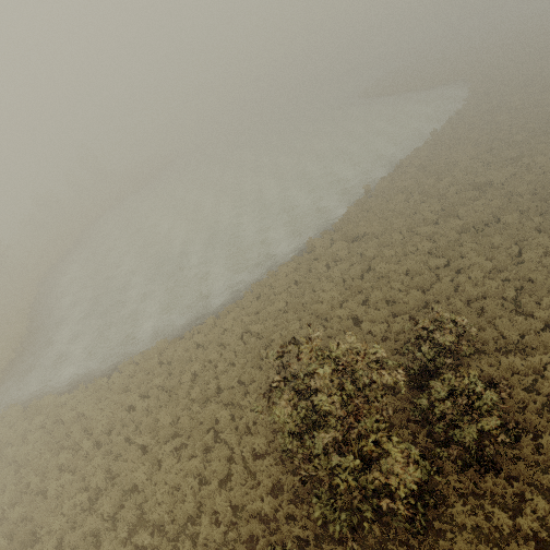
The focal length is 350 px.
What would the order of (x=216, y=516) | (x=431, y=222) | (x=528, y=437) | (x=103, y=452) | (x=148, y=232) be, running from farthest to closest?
(x=148, y=232) > (x=431, y=222) > (x=103, y=452) > (x=216, y=516) > (x=528, y=437)

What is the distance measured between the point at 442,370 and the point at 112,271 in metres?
26.9

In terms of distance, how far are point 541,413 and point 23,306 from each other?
111 ft

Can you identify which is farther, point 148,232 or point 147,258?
point 148,232

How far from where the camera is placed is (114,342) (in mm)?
20609

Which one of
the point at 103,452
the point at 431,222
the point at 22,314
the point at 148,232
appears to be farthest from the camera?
the point at 148,232

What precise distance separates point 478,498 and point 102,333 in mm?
20540

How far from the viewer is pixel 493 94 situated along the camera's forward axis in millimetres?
33631

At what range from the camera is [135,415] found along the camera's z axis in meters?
14.9

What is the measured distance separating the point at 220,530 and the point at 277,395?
18.5ft

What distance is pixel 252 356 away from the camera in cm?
1562

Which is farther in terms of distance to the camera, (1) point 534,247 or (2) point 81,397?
(2) point 81,397

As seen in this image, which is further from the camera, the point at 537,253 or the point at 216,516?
the point at 537,253

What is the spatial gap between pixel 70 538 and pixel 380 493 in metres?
10.2

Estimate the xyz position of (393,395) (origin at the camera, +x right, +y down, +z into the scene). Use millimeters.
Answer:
(4045, 4138, 12459)

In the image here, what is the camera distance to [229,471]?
11862 millimetres
